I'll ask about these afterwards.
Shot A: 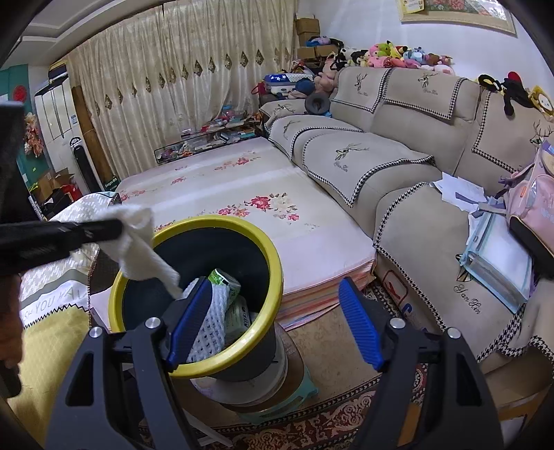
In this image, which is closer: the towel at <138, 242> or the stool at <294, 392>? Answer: towel
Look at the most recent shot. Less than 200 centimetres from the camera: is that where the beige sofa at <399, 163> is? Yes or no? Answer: yes
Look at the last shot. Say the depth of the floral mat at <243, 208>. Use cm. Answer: 119.0
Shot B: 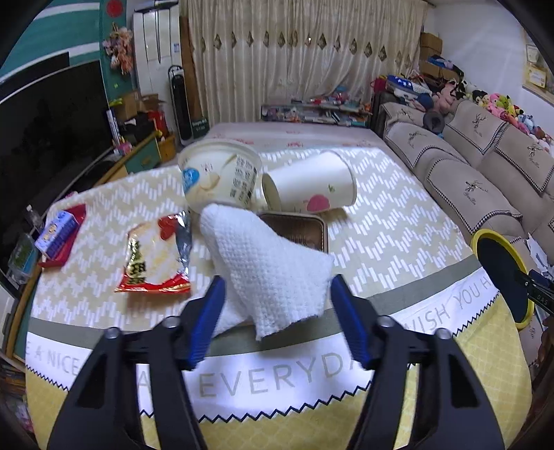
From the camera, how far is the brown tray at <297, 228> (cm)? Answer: 19.8
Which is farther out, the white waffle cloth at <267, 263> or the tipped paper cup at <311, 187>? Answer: tipped paper cup
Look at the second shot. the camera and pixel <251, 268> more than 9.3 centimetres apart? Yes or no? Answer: yes
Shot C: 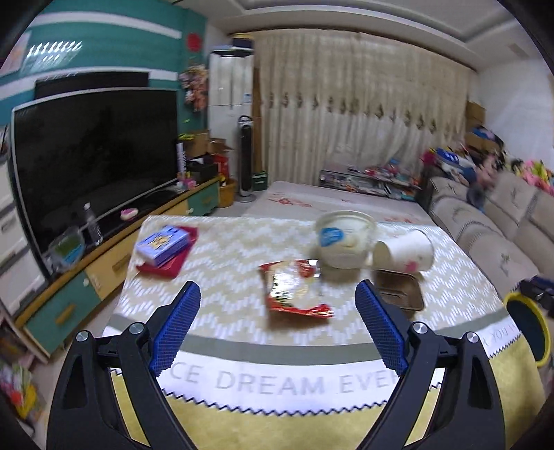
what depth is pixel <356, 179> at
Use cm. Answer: 238.6
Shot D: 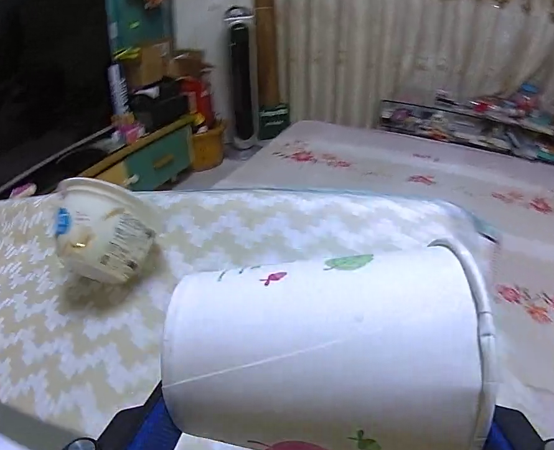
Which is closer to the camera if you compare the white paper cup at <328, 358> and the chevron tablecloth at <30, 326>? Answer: white paper cup
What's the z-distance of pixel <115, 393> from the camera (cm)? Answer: 19.4
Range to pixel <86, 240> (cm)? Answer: 24.7
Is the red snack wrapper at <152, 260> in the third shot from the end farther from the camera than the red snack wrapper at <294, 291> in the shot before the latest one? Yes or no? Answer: no
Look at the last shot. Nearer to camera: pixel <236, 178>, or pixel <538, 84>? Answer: pixel <236, 178>
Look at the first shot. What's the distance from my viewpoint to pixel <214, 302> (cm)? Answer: 26.9
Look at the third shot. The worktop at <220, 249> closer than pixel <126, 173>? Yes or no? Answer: yes
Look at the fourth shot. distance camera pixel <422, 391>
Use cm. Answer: 7.6
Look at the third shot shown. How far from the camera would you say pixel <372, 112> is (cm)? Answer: 219.9
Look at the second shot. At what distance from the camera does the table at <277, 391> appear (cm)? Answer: 11.4
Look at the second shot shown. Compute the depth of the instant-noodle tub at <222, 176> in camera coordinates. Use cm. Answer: 18.1
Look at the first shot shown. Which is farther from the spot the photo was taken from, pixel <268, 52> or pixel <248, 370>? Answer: pixel <268, 52>
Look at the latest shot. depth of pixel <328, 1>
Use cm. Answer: 232.3
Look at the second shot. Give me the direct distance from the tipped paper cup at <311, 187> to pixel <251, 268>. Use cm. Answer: 10.7
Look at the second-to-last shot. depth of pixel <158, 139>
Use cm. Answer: 144.1
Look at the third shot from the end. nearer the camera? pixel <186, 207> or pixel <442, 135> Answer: pixel <186, 207>
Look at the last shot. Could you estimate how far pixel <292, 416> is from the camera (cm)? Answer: 8.4
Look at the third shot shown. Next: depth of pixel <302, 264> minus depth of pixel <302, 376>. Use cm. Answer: 12.4
